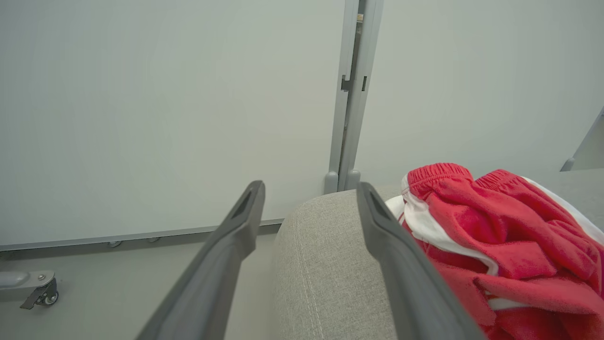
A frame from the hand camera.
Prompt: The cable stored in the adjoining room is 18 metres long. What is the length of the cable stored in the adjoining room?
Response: 18 metres

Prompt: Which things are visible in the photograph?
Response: The photograph shows two gripper fingers, a red and white garment, a grey upholstered surface, pale panels with metal frames, a caster wheel and a grey floor.

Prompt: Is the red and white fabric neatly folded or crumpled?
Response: The red and white fabric is crumpled.

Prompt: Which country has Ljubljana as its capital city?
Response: Slovenia

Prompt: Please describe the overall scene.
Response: The view looks past two dark gripper fingers towards a rounded, grey upholstered surface, with a red and white piece of clothing lying on it at the right. Behind it stand large, pale panels with metal frames. A grey floor and a caster wheel are visible at the lower left.

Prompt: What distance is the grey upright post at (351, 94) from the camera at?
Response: 58.6 centimetres

